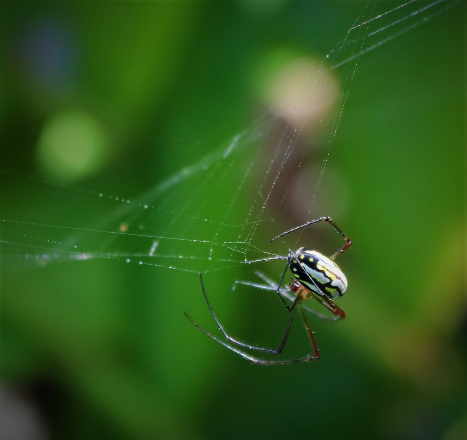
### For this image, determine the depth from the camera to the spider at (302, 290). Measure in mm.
76 millimetres

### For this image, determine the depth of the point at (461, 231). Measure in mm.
83 millimetres

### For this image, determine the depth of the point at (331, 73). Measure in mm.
81 millimetres

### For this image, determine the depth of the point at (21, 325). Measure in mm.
82 millimetres

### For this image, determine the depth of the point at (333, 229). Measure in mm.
84 millimetres

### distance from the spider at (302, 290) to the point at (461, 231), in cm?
2.3 centimetres

